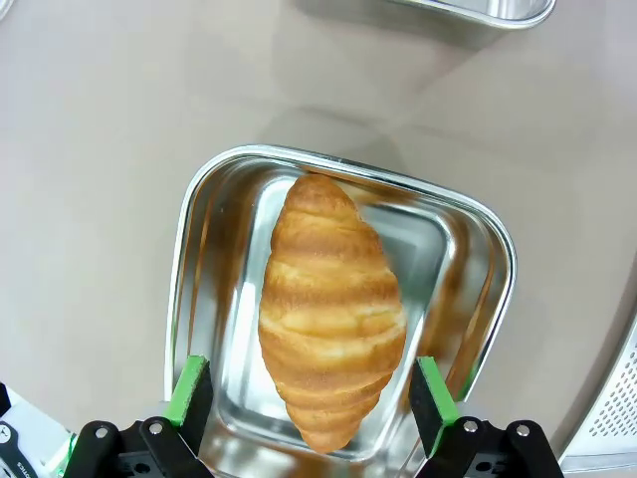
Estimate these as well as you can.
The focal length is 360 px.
1. Calculate the distance from the croissant near [331, 309] to the steel container near [190, 249]. Report lengths in centimetres.
6.1 cm
2. How wide is the croissant where the fingers would close on it, in centimetres?
6.4 cm
